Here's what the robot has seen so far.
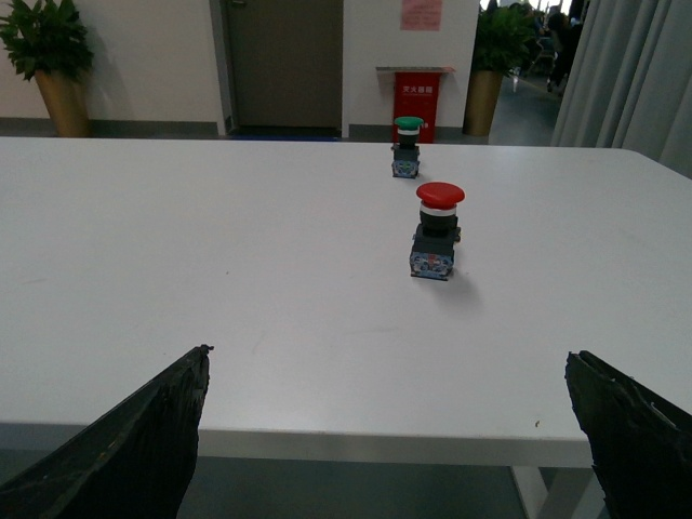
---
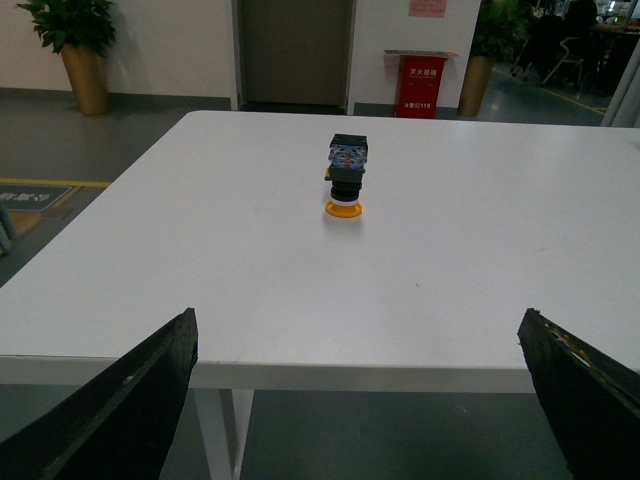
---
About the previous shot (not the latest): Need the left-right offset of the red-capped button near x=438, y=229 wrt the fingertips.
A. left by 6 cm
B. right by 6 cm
B

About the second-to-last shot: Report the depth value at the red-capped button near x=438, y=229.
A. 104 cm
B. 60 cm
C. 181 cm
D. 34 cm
D

